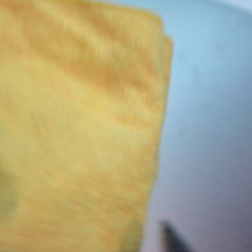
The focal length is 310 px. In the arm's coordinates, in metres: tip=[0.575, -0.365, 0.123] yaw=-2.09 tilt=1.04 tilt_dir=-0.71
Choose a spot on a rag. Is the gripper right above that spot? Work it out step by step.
Rag: at (28, 114)
Where the gripper would land: (71, 240)
Offset right in the picture ~ -0.022 m
Offset up in the picture ~ 0.046 m
Picture right, in the arm's axes = (cos(yaw), sin(yaw)) = (cos(-2.09), sin(-2.09)) = (-0.496, -0.868)
Picture up, in the arm's axes = (-sin(yaw), cos(yaw)) = (0.868, -0.496)
Move = offset right * picture right + offset up * picture up = -0.022 * (-0.496, -0.868) + 0.046 * (0.868, -0.496) = (0.051, -0.004) m
Goal = tip + move = (0.575, -0.365) + (0.051, -0.004) = (0.626, -0.369) m
Length of the move = sqrt(0.051**2 + (-0.004)**2) = 0.051 m
Lined up (within 0.02 m)? 0.051 >= 0.02, so no
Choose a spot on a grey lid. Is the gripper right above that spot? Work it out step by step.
Grey lid: at (228, 120)
Where the gripper would land: (71, 240)
Offset right in the picture ~ 0.097 m
Offset up in the picture ~ 0.076 m
Picture right, in the arm's axes = (cos(yaw), sin(yaw)) = (cos(-2.09), sin(-2.09)) = (-0.496, -0.868)
Picture up, in the arm's axes = (-sin(yaw), cos(yaw)) = (0.868, -0.496)
Move = offset right * picture right + offset up * picture up = 0.097 * (-0.496, -0.868) + 0.076 * (0.868, -0.496) = (0.018, -0.122) m
Goal = tip + move = (0.575, -0.365) + (0.018, -0.122) = (0.593, -0.487) m
Length of the move = sqrt(0.018**2 + (-0.122)**2) = 0.123 m
Lined up (within 0.02 m)? 0.123 >= 0.02, so no
